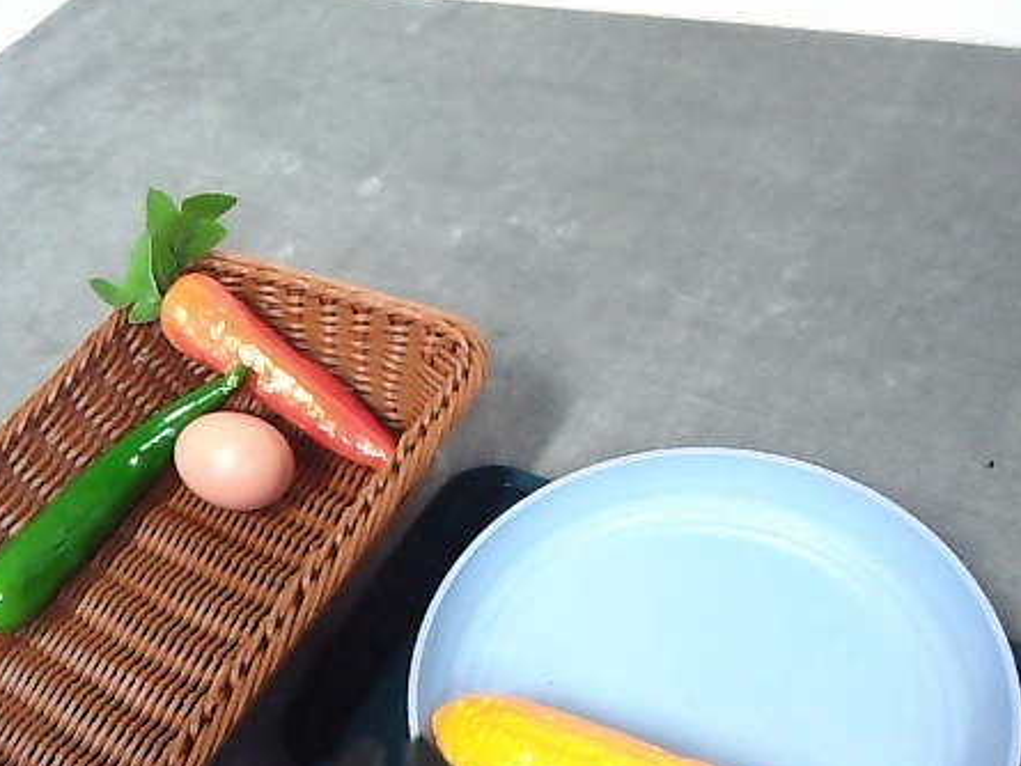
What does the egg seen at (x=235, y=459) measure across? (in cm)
Just about 5.3 centimeters.
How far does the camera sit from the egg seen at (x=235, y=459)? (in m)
I'd say 0.458 meters.
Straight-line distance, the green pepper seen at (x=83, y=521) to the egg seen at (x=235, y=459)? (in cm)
Just about 7.6 centimeters.
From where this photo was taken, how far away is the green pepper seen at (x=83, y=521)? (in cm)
Close to 47.0 centimeters.
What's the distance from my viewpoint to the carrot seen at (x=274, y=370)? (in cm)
Its depth is about 48.1 centimeters.
